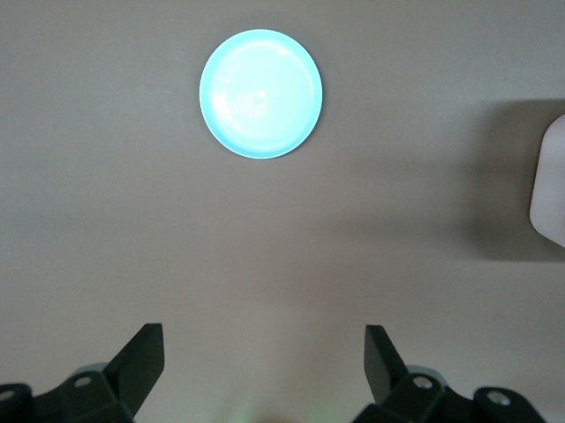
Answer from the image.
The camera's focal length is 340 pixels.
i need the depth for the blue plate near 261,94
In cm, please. Somewhere near 52.5 cm.
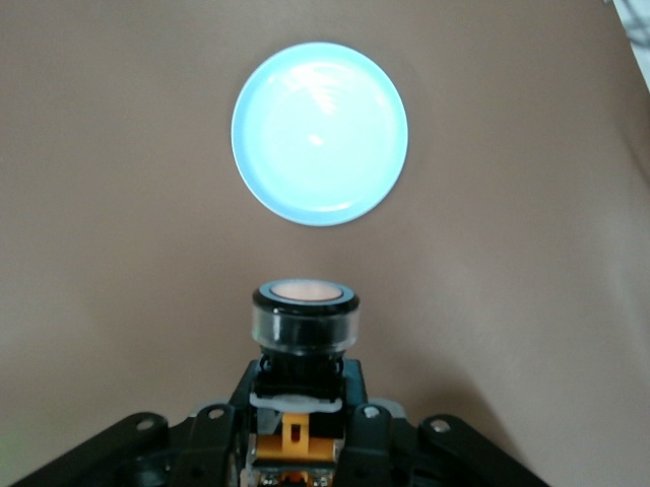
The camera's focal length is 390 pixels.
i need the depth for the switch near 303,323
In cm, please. Somewhere near 11.8 cm.
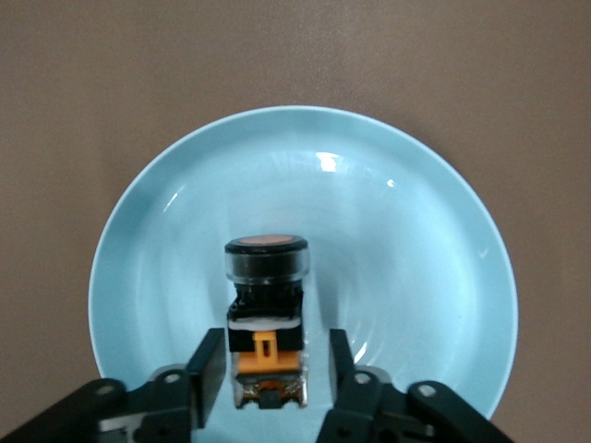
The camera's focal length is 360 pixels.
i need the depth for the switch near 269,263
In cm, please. Somewhere near 13.8 cm.
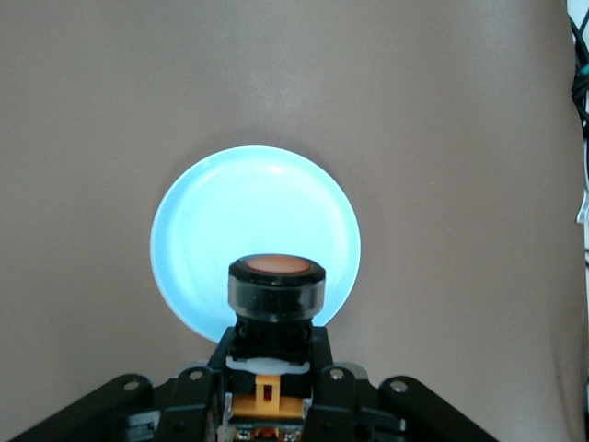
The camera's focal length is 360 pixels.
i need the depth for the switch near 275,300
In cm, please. Somewhere near 11.8 cm.
